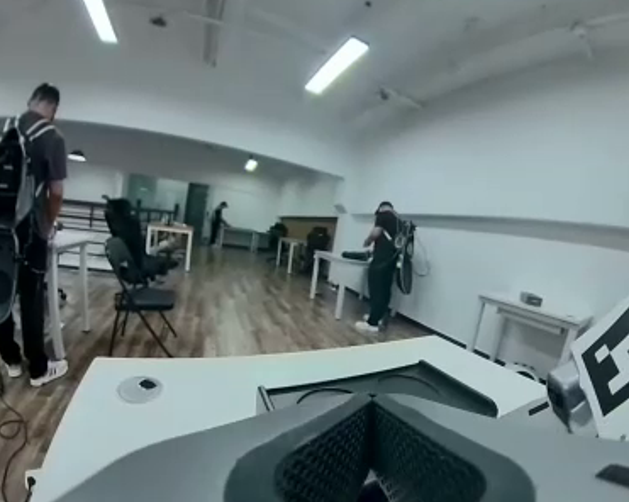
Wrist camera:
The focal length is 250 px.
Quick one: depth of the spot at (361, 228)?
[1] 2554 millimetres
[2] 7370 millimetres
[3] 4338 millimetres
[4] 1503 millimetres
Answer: [3] 4338 millimetres
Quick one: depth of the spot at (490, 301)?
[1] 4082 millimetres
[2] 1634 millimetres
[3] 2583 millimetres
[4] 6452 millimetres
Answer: [2] 1634 millimetres
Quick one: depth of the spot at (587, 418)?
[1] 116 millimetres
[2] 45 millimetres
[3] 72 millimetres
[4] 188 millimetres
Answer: [3] 72 millimetres
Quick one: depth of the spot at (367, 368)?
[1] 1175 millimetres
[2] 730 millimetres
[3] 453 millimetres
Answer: [3] 453 millimetres
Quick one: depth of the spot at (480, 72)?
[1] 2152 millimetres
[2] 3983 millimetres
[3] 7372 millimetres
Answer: [1] 2152 millimetres
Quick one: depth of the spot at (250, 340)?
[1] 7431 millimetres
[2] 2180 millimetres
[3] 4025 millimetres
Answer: [2] 2180 millimetres
